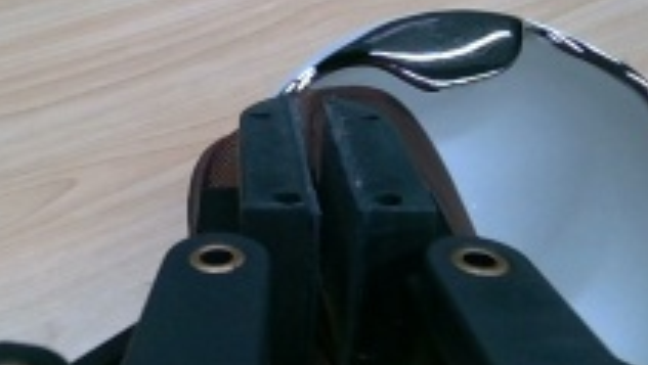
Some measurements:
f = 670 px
What is the distance between point <23, 292> and point <440, 19>, measured point to point in cm? Just the number. 18.3
I'm checking: point <23, 292> further than 10 cm from the camera? Answer yes or no. Yes
How much distance separates the camera from point <563, 75> in cm? Just the number. 20.2
For my depth test, please say which of point <75, 16> and point <440, 19> is the farther object. point <75, 16>
How far do you reckon point <225, 99> is from point <471, 65> in cm? Just the number. 16.6
Point <225, 99> — depth in cm? Just the number. 31.5
Which is closest to the camera between point <471, 65> and point <56, 170>? point <471, 65>
Report the point-to-point distance between point <56, 170> and point <563, 75>. Report lengths in cm. Just the number. 20.5
